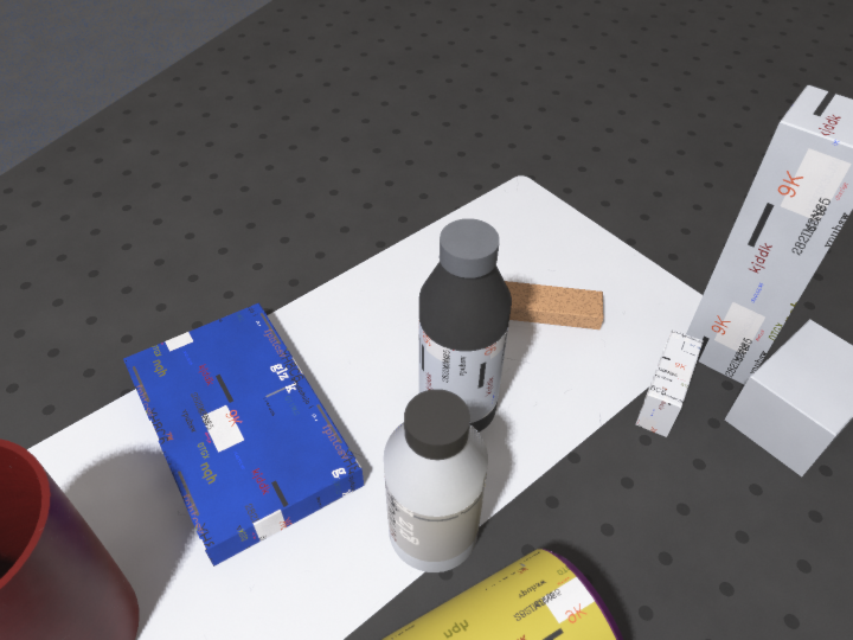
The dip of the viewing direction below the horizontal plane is 49°.
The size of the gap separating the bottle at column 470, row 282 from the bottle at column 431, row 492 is 3.7 centimetres.
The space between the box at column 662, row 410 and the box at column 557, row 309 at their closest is 4.6 centimetres.
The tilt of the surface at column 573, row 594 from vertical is 86°.
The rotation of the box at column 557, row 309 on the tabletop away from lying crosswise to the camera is 8°.
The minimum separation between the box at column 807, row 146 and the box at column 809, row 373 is 0.5 centimetres.
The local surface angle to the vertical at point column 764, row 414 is 0°.
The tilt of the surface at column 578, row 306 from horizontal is 0°.
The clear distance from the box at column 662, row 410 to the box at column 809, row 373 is 3.0 centimetres.
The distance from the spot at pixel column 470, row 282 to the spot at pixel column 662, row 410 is 16.1 centimetres.
